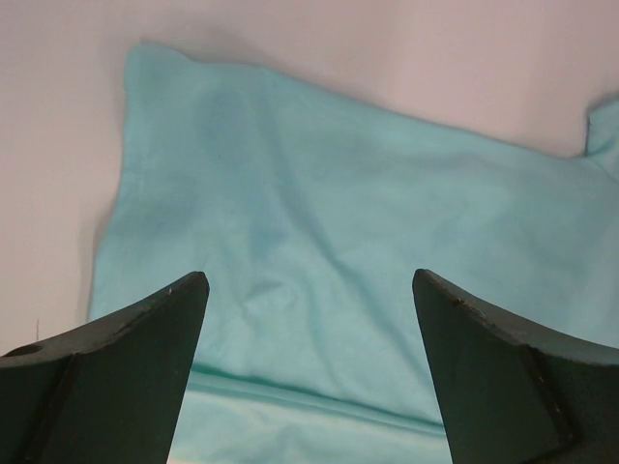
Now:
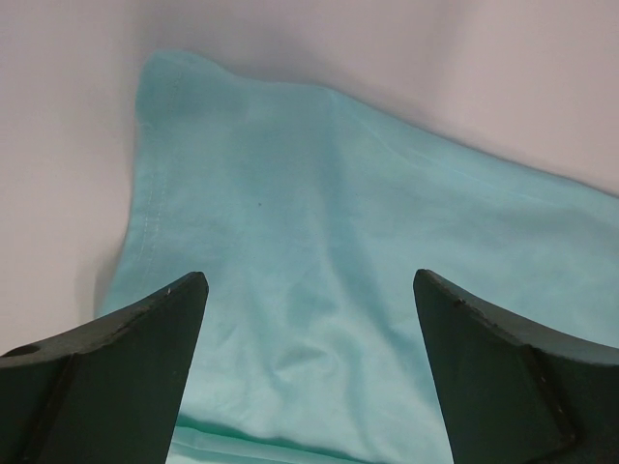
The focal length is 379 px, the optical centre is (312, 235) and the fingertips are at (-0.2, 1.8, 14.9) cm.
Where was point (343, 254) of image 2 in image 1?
[288, 192]
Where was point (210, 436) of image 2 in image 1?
[197, 374]
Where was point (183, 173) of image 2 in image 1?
[160, 137]
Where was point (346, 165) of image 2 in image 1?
[282, 124]
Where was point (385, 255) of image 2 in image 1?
[322, 195]
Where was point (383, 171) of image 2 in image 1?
[312, 128]
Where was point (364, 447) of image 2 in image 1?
[332, 383]
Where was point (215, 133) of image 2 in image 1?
[182, 105]
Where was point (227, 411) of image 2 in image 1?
[207, 347]
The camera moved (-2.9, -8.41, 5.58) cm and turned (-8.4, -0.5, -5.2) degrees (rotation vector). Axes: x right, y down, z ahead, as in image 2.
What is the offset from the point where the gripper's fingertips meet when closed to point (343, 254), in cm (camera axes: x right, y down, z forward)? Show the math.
Match in image 1: (288, 192)
Lens distortion: small
Corrected for the turn = (288, 192) rotated by (8.4, 0.5, 5.2) degrees = (297, 133)
Disparity in y = 133 - 254 = -121 px
Pixels from centre = 133 - 235 = -102 px
Depth = (focal length * move down - pixels from centre * move ahead) / disparity = (379 * (-8.41) - (-102) * 5.58) / (-121) = (-3187.39 - (-569.16)) / (-121) = -2618.23 / (-121) = 21.6 cm
Right of the camera = (x - centre x) * depth / focal length = (343 - 312) * 21.6 / 379 = 1.8 cm
Down from the camera = (y - centre y) * depth / focal length = (254 - 235) * 21.6 / 379 = 1.1 cm
Offset = (right, down, depth) - fingertips = (1.8, 1.1, 21.6) - (-0.2, 1.8, 14.9) = (2.0, -0.7, 6.7) cm
Is that point where the fingertips would close? no
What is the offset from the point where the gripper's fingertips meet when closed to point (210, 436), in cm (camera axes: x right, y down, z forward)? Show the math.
Match in image 1: (197, 374)
Lens distortion: small
Corrected for the turn = (197, 374) rotated by (8.4, 0.5, 5.2) degrees = (196, 303)
Disparity in y = 303 - 436 = -133 px
Pixels from centre = 303 - 235 = 68 px
Depth = (focal length * move down - pixels from centre * move ahead) / disparity = (379 * (-8.41) - 68 * 5.58) / (-133) = (-3187.39 - 379.44) / (-133) = -3566.83 / (-133) = 26.8 cm
Right of the camera ~ -7.3 cm
Down from the camera ~ 14.4 cm
Offset = (right, down, depth) - fingertips = (-7.3, 14.4, 26.8) - (-0.2, 1.8, 14.9) = (-7.1, 12.6, 11.9) cm
Is that point where the fingertips would close? no
